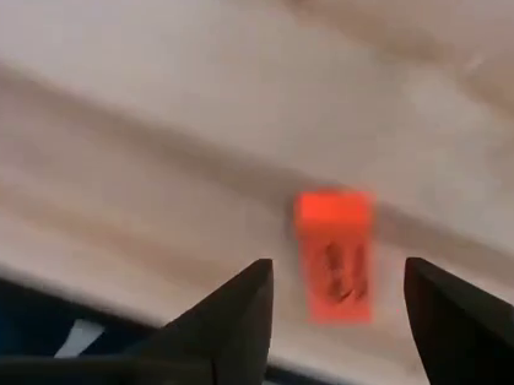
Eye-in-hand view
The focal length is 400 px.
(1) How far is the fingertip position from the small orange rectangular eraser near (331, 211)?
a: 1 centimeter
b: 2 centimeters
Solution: b: 2 centimeters
